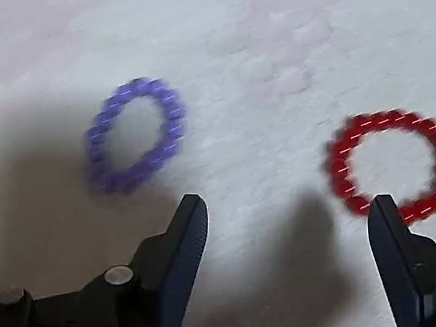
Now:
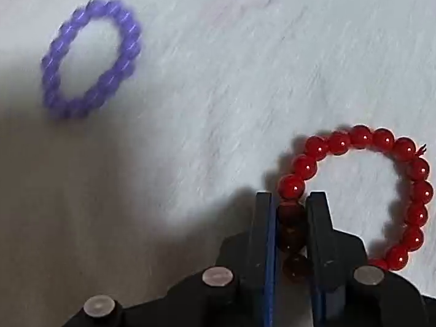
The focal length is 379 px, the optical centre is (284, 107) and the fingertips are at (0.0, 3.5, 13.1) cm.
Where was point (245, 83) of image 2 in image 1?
[284, 168]
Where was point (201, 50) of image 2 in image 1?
[242, 134]
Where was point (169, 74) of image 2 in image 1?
[212, 156]
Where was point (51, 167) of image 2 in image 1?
[97, 236]
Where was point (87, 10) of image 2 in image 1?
[131, 88]
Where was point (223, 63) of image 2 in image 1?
[263, 148]
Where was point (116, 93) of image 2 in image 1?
[161, 171]
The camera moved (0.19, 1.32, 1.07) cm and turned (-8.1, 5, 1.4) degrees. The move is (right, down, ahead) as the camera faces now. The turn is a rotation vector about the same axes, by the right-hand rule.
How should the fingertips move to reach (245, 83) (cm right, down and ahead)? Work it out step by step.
In image 1: (284, 168)
Lens distortion: small
Corrected for the turn = (284, 168) rotated by (8.1, -5, -1.4) degrees = (252, 114)
Disparity in y = 114 - 83 = 31 px
Pixels from centre = 114 - 107 = 7 px
Depth = (focal length * move down - pixels from centre * move ahead) / disparity = (379 * 1.32 - 7 * 1.07) / 31 = (500.28 - 7.49) / 31 = 492.79 / 31 = 15.9 cm
Right of the camera = (x - centre x) * depth / focal length = (245 - 284) * 15.9 / 379 = -1.6 cm
Down from the camera = (y - centre y) * depth / focal length = (83 - 107) * 15.9 / 379 = -1.0 cm
From the fingertips = (right, down, depth) - fingertips = (-1.6, -1.0, 15.9) - (0.0, 3.5, 13.1) = (-1.6, -4.5, 2.8) cm
Would closing now pinch that exact spot? no
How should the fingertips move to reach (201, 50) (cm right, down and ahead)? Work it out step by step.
In image 1: (242, 134)
Lens distortion: small
Corrected for the turn = (242, 134) rotated by (8.1, -5, -1.4) degrees = (208, 82)
Disparity in y = 82 - 50 = 32 px
Pixels from centre = 82 - 107 = -25 px
Depth = (focal length * move down - pixels from centre * move ahead) / disparity = (379 * 1.32 - (-25) * 1.07) / 32 = (500.28 - (-26.75)) / 32 = 527.03 / 32 = 16.5 cm
Right of the camera = (x - centre x) * depth / focal length = (201 - 284) * 16.5 / 379 = -3.6 cm
Down from the camera = (y - centre y) * depth / focal length = (50 - 107) * 16.5 / 379 = -2.5 cm
From the fingertips = (right, down, depth) - fingertips = (-3.6, -2.5, 16.5) - (0.0, 3.5, 13.1) = (-3.6, -6.0, 3.4) cm
Would closing now pinch that exact spot? no
